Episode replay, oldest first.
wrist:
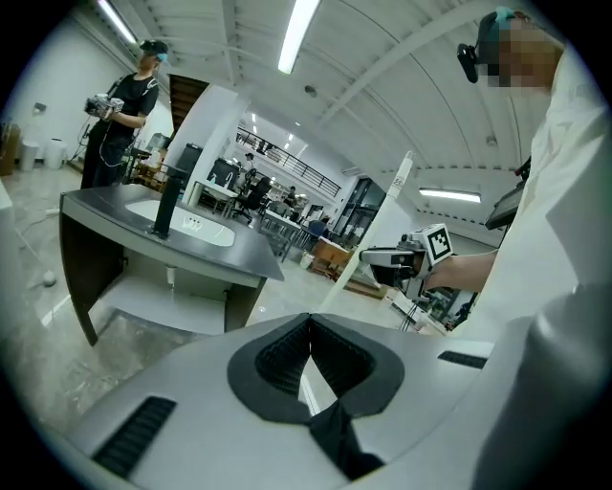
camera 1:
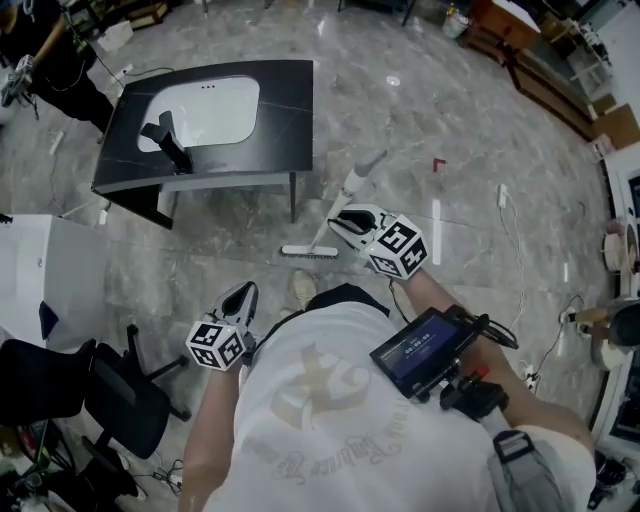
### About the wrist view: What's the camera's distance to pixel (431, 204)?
~9.4 feet

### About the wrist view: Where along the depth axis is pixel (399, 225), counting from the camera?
~13.2 feet

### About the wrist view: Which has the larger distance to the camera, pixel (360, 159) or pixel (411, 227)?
pixel (411, 227)

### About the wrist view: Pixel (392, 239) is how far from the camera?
~13.4 feet

